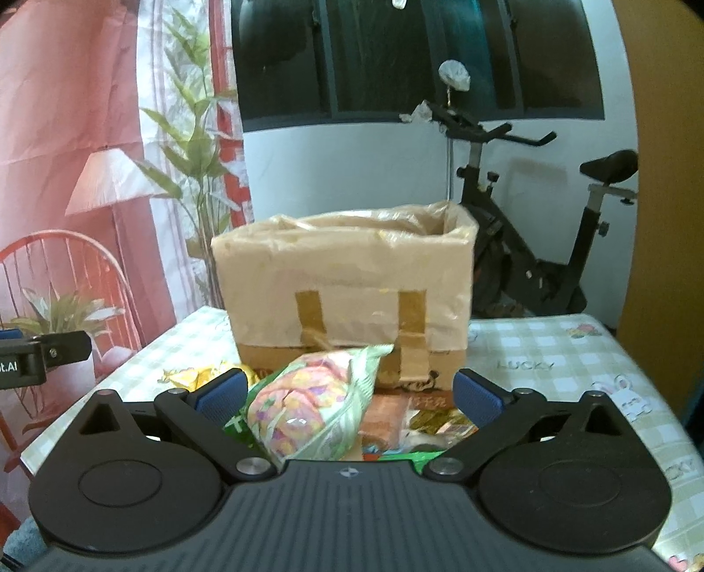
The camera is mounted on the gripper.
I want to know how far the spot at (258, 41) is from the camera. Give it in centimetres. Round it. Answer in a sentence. Measured from the camera, the spot at (258, 41) is 121 cm away.
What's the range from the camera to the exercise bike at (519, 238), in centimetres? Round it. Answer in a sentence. The z-distance from the camera to the exercise bike at (519, 238) is 120 cm.
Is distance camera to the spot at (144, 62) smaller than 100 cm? yes
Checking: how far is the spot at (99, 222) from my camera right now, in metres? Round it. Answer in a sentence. Relative to the camera, the spot at (99, 222) sits at a depth of 0.51 m.
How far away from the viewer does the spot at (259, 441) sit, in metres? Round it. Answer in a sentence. The range from the camera to the spot at (259, 441) is 0.19 m.
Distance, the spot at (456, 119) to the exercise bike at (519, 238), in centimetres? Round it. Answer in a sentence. Taking depth into account, the spot at (456, 119) and the exercise bike at (519, 238) are 60 cm apart.
